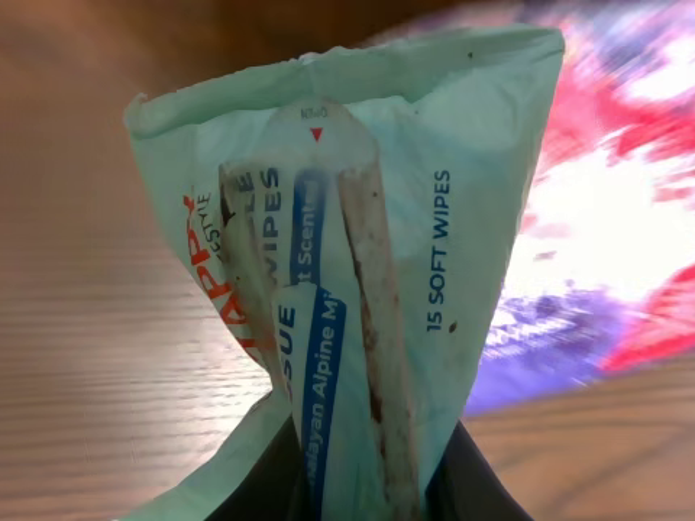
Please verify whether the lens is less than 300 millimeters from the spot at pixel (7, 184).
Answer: yes
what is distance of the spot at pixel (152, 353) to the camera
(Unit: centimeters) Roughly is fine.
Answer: about 18 centimeters
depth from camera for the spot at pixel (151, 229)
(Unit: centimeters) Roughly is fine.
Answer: about 17 centimeters
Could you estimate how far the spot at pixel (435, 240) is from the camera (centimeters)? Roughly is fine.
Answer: about 8 centimeters
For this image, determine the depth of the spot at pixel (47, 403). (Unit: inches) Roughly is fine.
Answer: about 7 inches
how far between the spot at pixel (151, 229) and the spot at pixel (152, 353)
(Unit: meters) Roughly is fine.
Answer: about 0.05 meters
